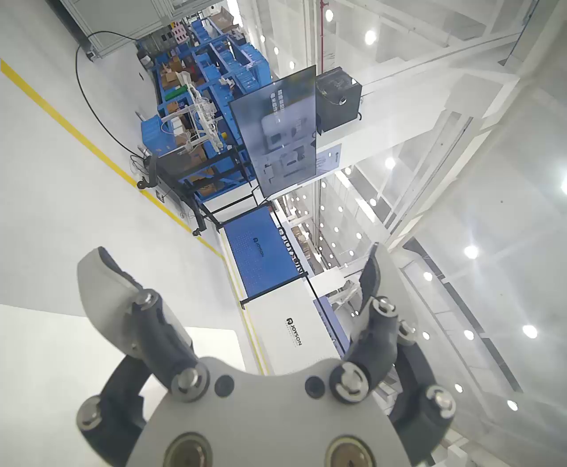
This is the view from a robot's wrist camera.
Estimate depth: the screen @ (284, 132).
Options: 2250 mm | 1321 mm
2250 mm
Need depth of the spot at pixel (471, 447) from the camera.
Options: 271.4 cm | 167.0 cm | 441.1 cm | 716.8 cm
441.1 cm
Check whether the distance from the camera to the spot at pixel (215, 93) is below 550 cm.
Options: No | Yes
Yes
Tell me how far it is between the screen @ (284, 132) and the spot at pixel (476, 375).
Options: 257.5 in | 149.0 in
257.5 in
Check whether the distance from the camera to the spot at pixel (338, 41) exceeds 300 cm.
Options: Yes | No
Yes
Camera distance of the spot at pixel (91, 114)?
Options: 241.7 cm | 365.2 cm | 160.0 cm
160.0 cm
